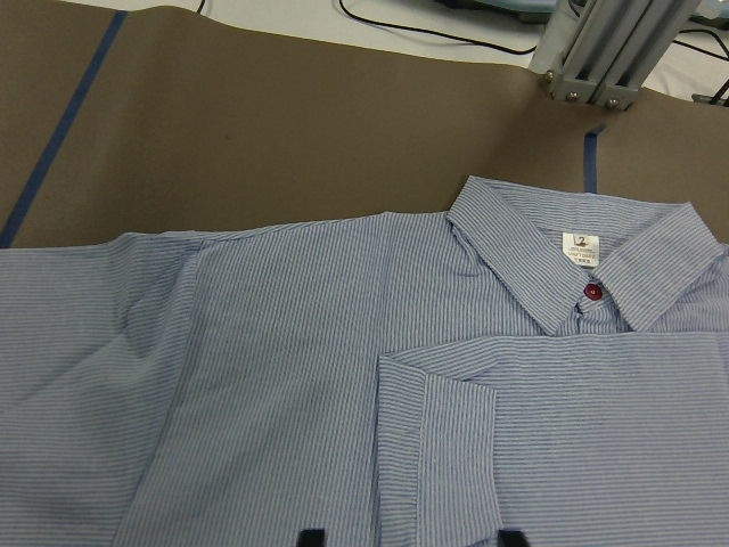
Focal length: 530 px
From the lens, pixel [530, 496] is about 11.7 in away.
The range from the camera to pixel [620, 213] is 15.2 in.
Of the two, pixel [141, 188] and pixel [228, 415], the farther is pixel [141, 188].
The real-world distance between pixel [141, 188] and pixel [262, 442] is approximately 7.8 in.
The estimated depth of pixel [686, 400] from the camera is 12.9 in.
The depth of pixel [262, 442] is 11.8 in.
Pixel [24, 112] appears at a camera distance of 15.5 in.
